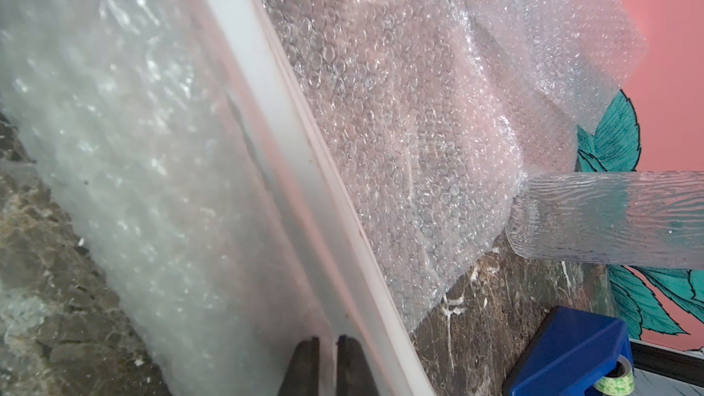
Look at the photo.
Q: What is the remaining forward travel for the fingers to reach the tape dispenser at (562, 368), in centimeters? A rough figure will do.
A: approx. 14 cm
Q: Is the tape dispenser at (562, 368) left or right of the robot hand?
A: right
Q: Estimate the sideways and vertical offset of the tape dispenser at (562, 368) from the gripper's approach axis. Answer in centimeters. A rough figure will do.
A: right: 22 cm; down: 21 cm
